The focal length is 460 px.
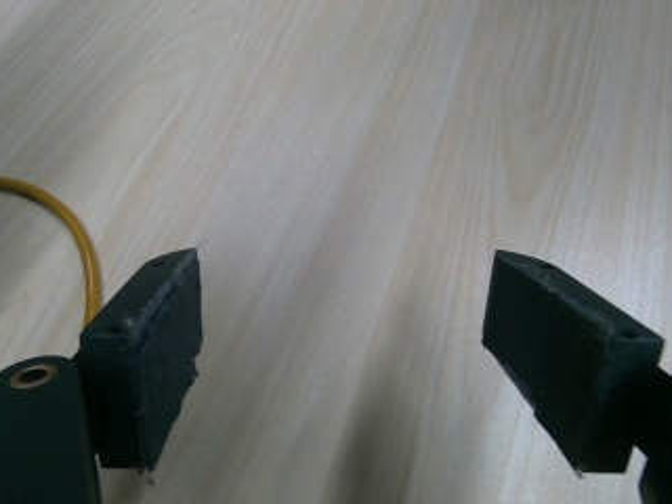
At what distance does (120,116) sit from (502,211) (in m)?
0.179

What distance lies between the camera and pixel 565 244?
0.171 meters

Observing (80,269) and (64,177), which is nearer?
(80,269)

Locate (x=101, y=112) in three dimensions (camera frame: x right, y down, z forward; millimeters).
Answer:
(-115, -69, 216)

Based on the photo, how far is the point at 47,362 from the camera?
66 mm

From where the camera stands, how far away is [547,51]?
222 millimetres

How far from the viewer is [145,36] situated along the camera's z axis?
242 mm

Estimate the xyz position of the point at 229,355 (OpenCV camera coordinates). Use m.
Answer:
(-0.037, 0.036, 0.155)

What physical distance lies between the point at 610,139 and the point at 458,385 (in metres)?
0.124

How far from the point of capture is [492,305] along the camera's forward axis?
0.355 ft

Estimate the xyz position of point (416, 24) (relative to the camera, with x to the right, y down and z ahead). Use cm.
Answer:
(4.1, -11.7, 23.6)

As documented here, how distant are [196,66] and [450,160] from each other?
137 millimetres

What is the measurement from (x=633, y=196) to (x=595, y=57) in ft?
0.259

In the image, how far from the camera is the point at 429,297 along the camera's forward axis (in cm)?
16.4

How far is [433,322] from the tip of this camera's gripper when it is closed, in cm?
5.7

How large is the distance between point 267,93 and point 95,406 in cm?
17.9

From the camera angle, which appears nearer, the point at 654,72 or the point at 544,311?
the point at 544,311

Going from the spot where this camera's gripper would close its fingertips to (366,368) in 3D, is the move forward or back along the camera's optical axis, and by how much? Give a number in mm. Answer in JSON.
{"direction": "forward", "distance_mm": 38}

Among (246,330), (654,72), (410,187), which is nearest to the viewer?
(246,330)

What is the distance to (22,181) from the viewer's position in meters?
0.193

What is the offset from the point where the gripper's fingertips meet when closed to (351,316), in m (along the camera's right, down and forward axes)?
(0.004, 0.015, 0.047)

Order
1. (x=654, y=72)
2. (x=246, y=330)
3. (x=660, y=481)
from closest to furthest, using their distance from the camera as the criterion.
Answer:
(x=660, y=481) < (x=246, y=330) < (x=654, y=72)

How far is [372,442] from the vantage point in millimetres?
141

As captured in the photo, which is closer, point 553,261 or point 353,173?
point 553,261

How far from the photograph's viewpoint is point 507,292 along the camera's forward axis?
98mm

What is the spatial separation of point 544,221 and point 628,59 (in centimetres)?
10.2

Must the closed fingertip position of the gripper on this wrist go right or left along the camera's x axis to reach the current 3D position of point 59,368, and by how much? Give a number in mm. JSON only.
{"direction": "left", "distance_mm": 43}
